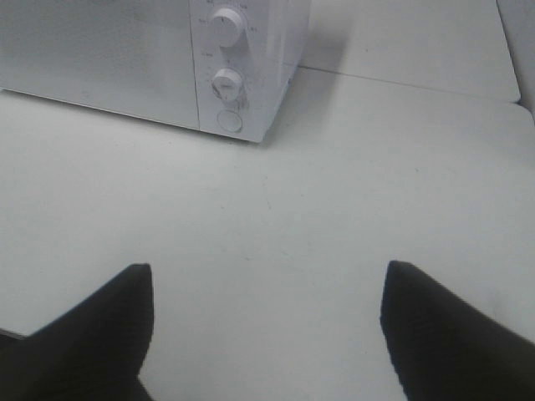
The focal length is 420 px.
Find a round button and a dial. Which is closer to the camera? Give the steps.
Round button: at (229, 120), depth ≈ 56.7 cm
Dial: at (227, 83), depth ≈ 50.4 cm
Comparison: 50.4 < 56.7
Answer: dial
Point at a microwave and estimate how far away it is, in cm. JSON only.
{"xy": [206, 66], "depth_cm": 51.5}
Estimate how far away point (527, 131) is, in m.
0.656
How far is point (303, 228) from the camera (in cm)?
50.1
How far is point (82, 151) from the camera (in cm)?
58.1
